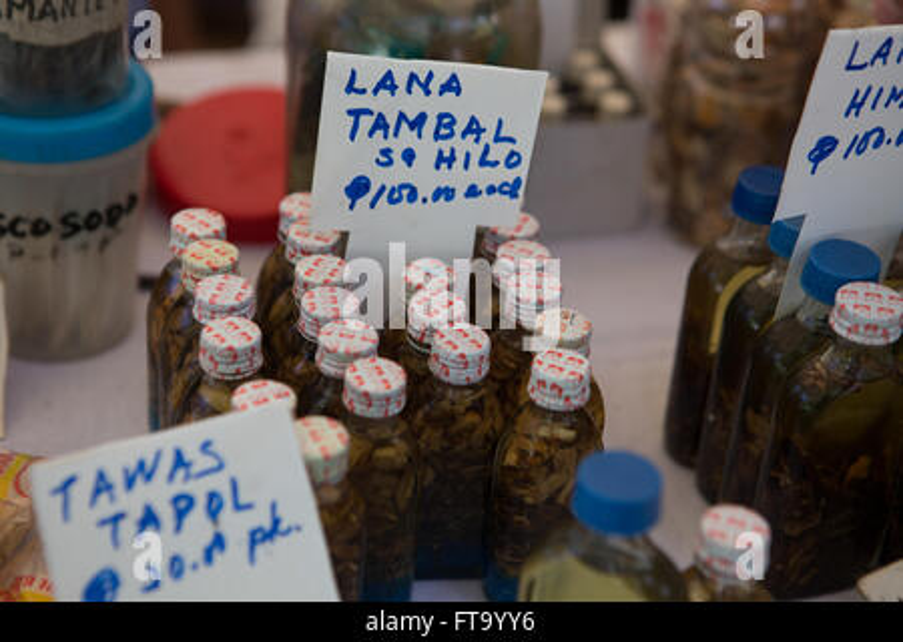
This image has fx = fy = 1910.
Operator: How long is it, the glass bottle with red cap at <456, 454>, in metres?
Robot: 0.10
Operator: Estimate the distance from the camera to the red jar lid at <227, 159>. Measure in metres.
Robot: 1.05
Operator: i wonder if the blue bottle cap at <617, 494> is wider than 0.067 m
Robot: no
